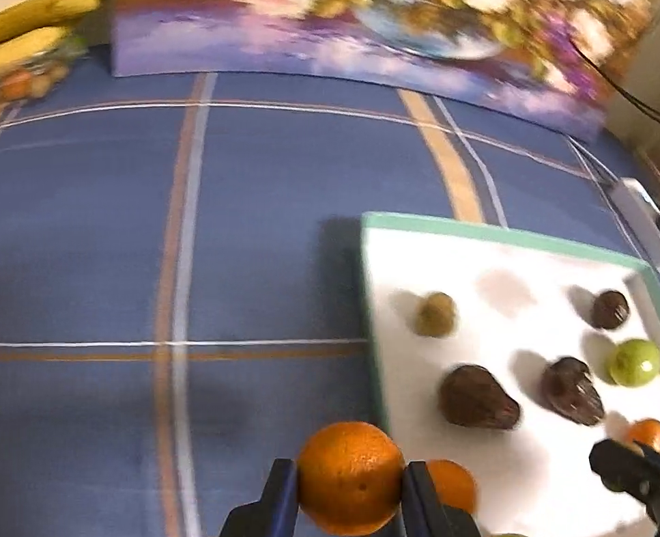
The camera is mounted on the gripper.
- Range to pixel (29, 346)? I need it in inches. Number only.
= 7.5
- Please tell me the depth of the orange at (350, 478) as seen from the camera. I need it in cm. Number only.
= 10.2
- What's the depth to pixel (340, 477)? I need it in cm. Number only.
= 10.2
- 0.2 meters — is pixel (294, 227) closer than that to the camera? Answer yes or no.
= no
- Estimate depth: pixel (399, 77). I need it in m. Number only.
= 0.414
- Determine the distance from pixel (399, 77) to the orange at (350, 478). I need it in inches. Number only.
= 16.3
